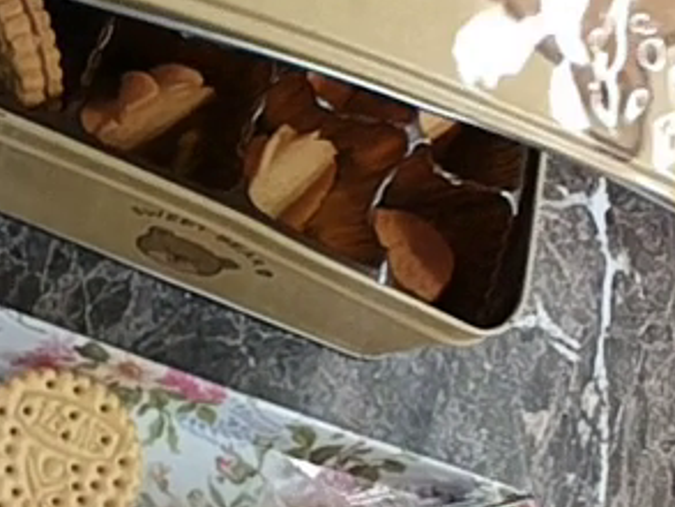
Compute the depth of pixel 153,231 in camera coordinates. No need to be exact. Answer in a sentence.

The distance from the camera to pixel 153,231 comes out to 20 centimetres.

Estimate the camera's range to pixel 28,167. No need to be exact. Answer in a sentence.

From the look of it, pixel 28,167 is 17 centimetres from the camera.

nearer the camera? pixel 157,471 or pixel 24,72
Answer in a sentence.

Of pixel 24,72 and pixel 157,471, the one nearer the lens is pixel 24,72.

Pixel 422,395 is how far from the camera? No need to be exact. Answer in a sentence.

The range from the camera to pixel 422,395 is 27 centimetres.

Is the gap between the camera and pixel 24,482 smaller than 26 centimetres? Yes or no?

Yes

